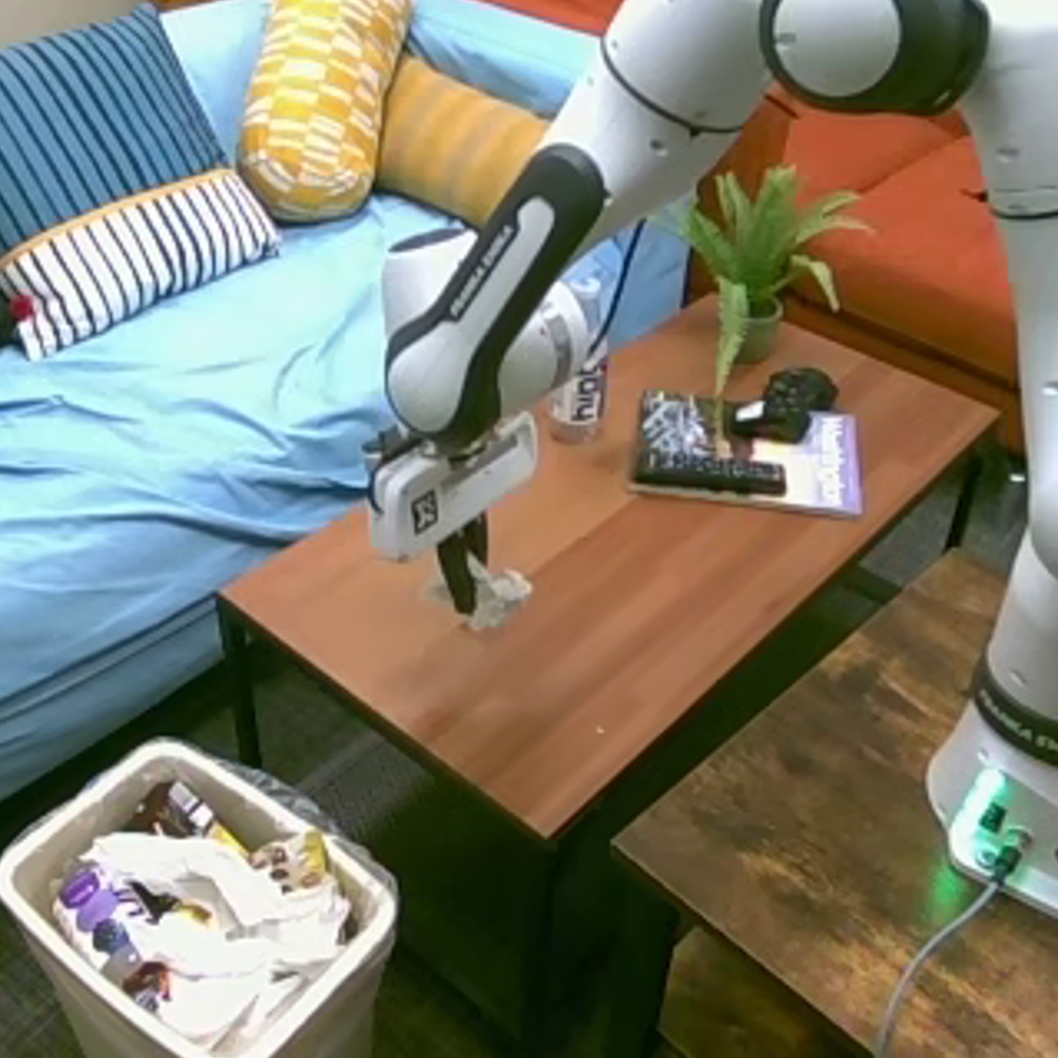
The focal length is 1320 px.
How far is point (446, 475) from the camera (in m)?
1.118
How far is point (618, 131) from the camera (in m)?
0.853
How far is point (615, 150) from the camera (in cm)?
85.5
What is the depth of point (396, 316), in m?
1.060
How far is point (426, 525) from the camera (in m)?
1.103
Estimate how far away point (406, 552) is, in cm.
108.8
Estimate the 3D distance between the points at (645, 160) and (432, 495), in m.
0.370
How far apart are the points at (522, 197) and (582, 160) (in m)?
0.049
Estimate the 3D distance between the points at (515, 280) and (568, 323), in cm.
13.0
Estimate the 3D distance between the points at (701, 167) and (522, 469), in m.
0.397
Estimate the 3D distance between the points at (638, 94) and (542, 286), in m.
0.140
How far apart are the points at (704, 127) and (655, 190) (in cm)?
5.2
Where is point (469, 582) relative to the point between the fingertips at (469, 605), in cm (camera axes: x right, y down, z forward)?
0.0, -2.4, -2.7
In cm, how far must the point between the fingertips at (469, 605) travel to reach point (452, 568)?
4.9
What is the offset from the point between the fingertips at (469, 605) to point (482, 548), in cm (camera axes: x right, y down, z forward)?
1.2, -5.3, -1.9
